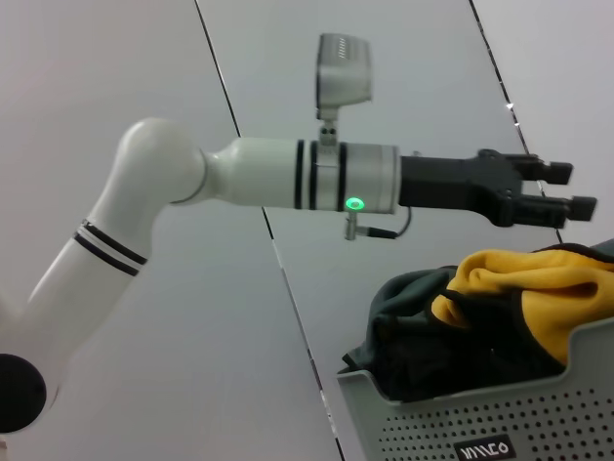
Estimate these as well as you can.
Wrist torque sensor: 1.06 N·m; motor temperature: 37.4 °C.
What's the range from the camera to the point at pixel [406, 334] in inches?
Approximately 24.7 inches.
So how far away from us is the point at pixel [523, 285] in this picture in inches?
Approximately 21.7 inches.
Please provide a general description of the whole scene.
A white robotic arm with a black two-fingered gripper extends across the view in front of a pale, panelled surface. At the lower right, a grey perforated basket holds a pile of dark and yellow fabric.
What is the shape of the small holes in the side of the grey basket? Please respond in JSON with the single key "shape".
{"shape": "round"}
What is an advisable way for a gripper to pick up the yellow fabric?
Pinch a raised fold gently.
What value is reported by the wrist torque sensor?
1.06 N·m
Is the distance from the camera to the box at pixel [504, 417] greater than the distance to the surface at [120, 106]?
Nope.
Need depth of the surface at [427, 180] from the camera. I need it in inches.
Approximately 19.0 inches.
